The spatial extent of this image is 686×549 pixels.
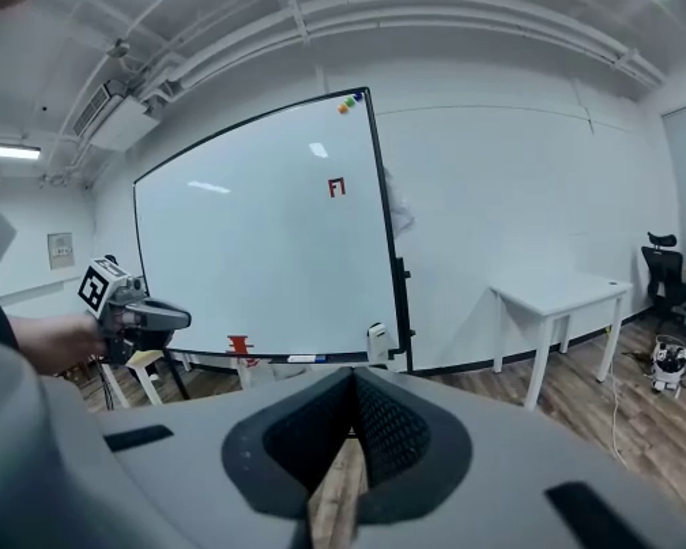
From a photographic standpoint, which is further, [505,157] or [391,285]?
[505,157]

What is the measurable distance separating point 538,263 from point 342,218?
1742 millimetres

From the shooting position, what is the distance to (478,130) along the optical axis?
121.8 cm

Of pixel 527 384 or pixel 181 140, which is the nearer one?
pixel 527 384

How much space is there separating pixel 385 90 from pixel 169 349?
232.5 centimetres

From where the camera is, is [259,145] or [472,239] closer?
[259,145]

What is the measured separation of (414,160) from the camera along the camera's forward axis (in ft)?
4.49

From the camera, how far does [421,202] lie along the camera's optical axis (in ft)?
4.65

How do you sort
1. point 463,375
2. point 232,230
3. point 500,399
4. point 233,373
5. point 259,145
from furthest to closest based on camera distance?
point 233,373 > point 463,375 > point 500,399 > point 232,230 > point 259,145

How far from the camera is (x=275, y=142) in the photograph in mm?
629

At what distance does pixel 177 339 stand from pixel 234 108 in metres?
2.07

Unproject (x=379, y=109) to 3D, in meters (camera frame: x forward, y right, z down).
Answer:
(1.335, 0.272, -1.287)

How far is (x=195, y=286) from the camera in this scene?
80.3cm

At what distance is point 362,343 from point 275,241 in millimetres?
468

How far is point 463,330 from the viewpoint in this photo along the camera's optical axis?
5.015ft

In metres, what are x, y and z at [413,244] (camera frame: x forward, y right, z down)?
(1.486, 0.526, -0.226)

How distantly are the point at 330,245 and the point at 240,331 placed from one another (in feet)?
1.72

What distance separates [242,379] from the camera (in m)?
1.53

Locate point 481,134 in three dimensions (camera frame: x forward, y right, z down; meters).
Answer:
(1.220, 1.064, -1.093)

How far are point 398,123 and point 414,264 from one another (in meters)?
1.11

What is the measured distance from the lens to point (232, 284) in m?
0.76

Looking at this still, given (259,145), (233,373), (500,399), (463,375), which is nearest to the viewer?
(259,145)

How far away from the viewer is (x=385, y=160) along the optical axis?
1408mm
